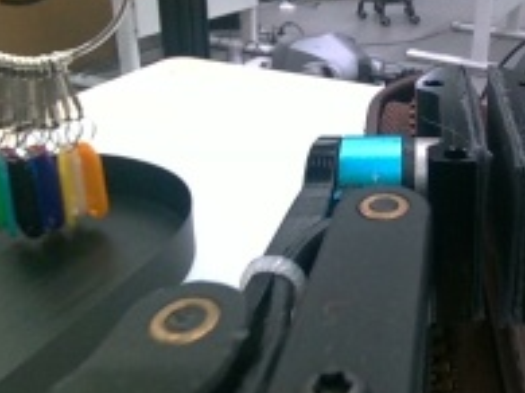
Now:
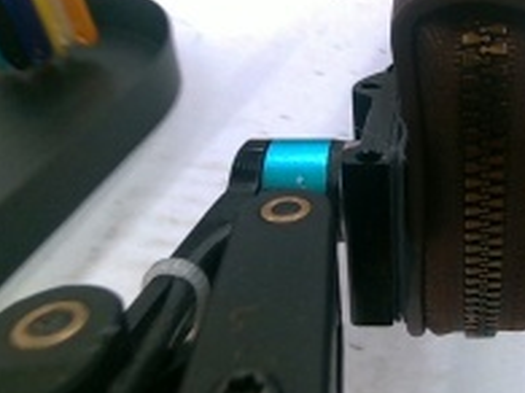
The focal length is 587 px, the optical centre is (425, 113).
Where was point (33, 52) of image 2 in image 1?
[47, 221]
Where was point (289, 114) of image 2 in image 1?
hidden
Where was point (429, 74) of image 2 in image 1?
moved
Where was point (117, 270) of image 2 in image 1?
out of view
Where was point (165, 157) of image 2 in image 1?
hidden
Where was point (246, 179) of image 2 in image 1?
on the gripper
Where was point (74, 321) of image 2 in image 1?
on the gripper
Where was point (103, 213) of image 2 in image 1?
out of view
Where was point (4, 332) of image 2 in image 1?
on the gripper
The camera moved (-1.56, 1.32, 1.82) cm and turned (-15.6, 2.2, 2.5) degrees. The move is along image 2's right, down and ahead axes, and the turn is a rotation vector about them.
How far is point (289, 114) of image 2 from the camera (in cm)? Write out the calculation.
In image 1: hidden, so can't triangulate
Depth by eye ≈ 29.6 cm
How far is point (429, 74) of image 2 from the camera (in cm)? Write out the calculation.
In image 1: it moved, so can't triangulate
Depth by eye ≈ 8.5 cm
